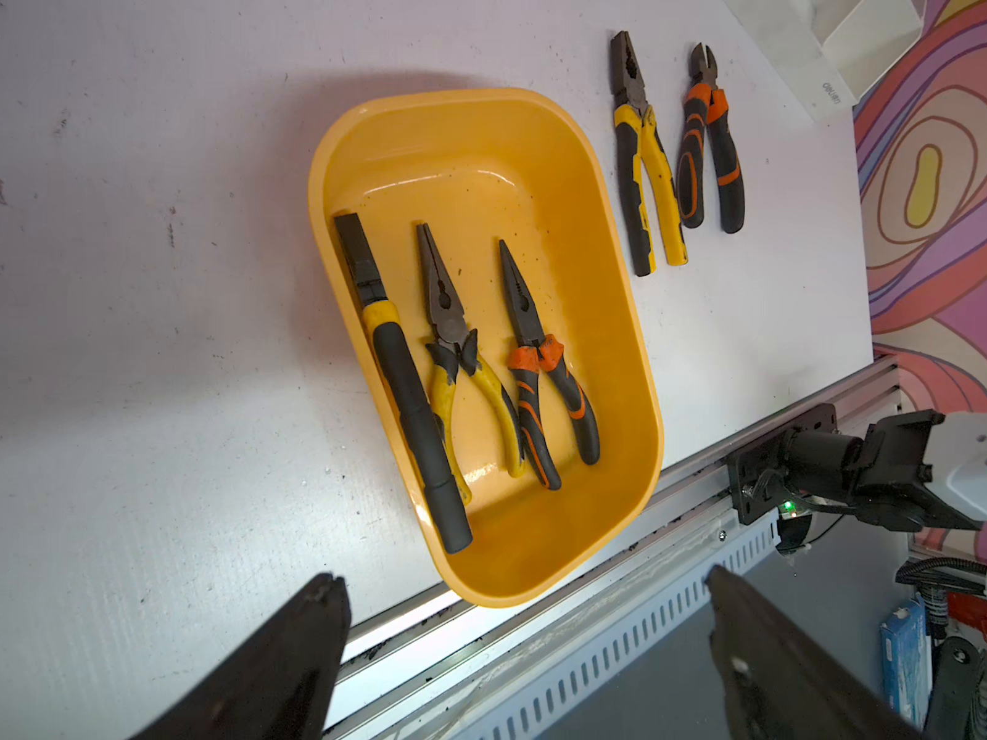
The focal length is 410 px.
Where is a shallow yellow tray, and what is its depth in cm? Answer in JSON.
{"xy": [478, 163], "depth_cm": 26.9}
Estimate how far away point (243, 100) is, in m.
0.212
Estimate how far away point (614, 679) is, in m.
0.336
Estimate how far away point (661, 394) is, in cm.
36.6
